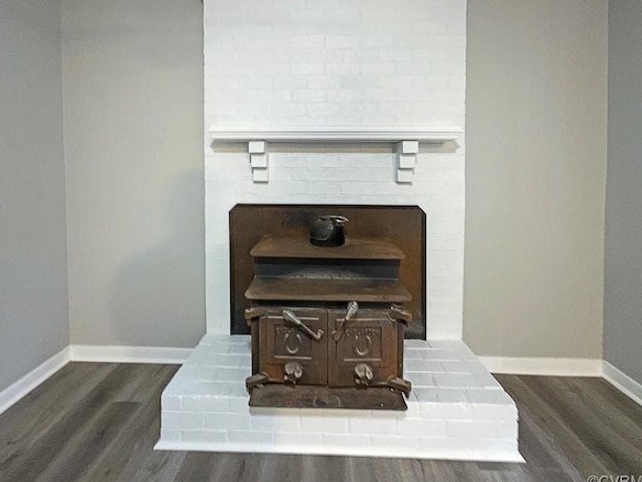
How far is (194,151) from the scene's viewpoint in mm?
2875

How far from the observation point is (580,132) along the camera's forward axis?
9.19 feet

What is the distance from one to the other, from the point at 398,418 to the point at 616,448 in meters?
1.00

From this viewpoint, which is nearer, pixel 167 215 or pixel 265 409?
pixel 265 409

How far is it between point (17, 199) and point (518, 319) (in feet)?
10.0

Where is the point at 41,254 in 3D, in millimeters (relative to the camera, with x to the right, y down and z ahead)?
(-1680, 82, 2694)

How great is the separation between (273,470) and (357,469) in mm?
354

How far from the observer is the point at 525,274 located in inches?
114

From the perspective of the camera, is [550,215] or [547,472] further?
[550,215]

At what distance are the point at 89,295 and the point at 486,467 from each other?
2.54m

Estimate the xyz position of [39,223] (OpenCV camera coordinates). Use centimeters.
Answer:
(-168, -10, 267)

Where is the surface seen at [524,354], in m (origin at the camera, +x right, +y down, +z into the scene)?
(1.30, 0.73, 2.95)

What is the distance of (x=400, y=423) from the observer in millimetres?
2069

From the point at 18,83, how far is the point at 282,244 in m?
1.72

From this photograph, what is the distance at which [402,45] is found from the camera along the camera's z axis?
8.87 ft

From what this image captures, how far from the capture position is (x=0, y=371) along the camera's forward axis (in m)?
2.37

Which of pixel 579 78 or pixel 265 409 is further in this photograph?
pixel 579 78

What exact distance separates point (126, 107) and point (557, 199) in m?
2.78

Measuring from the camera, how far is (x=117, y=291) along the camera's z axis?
2.99 metres

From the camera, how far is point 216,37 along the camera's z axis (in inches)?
107

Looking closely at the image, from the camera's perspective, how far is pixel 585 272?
9.44ft
